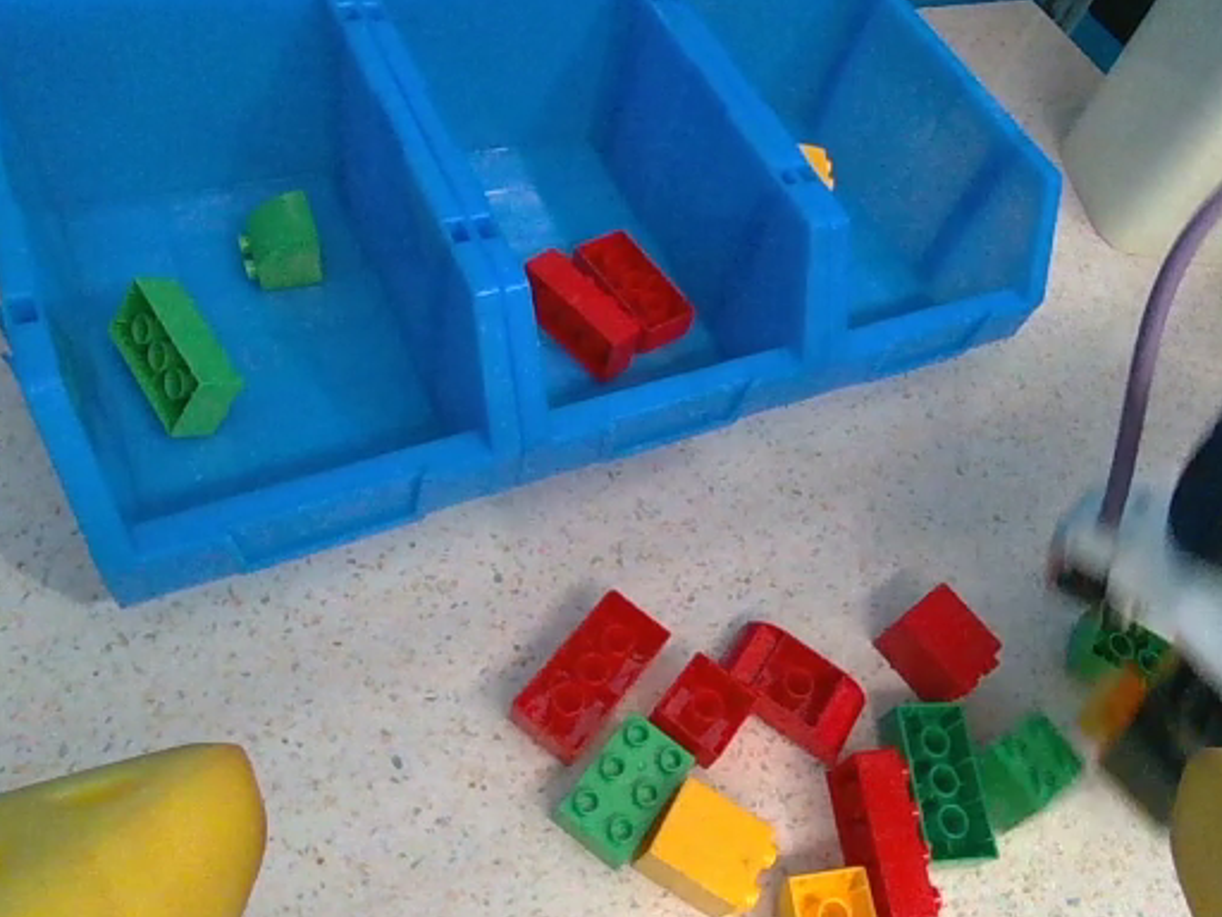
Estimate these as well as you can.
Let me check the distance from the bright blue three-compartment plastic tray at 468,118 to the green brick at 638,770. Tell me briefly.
Estimated: 35.5 cm.
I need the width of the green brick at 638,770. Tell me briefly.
The green brick at 638,770: about 3.2 cm.
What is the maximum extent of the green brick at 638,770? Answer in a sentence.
It's about 5.0 cm long.
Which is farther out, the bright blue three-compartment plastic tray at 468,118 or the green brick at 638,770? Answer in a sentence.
I'd go with the bright blue three-compartment plastic tray.
